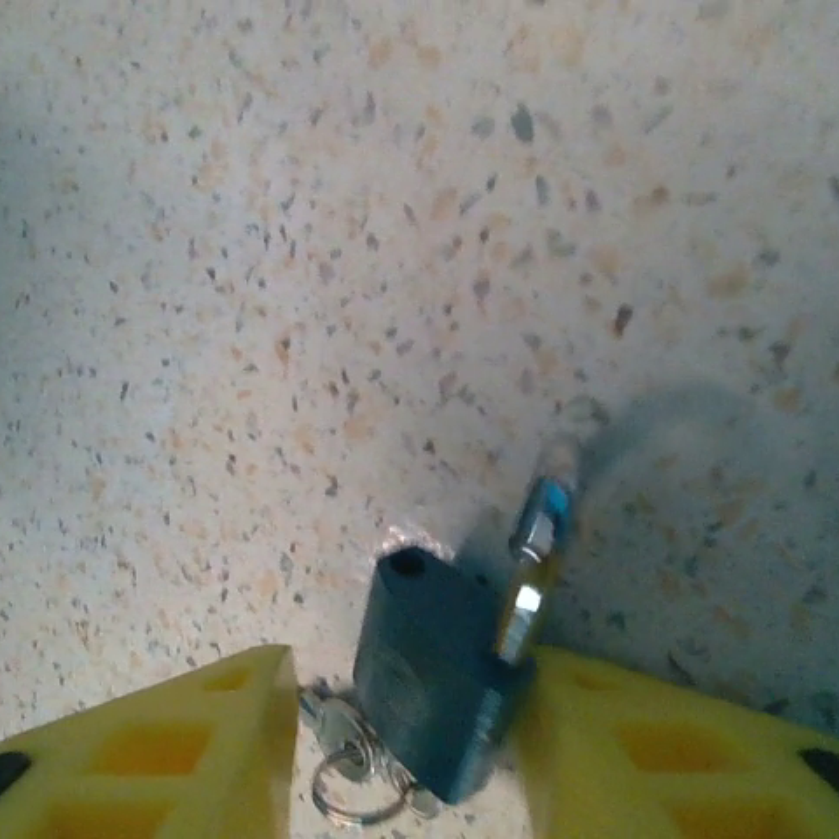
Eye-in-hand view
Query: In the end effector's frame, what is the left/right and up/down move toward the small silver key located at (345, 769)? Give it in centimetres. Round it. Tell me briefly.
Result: It's 1 cm left and 3 cm down.
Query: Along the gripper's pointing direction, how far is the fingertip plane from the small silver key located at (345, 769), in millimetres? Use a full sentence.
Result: The along-axis distance from the fingertips to the small silver key located at (345, 769) works out to 9 mm.
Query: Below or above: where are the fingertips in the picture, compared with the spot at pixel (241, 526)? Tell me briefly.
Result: The fingertips appear below the spot at pixel (241, 526) in the picture.
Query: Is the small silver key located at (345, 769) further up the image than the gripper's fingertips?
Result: No.
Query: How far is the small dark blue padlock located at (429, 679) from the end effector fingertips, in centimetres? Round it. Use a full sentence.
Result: The distance separating the small dark blue padlock located at (429, 679) from the fingertips is 1 cm.
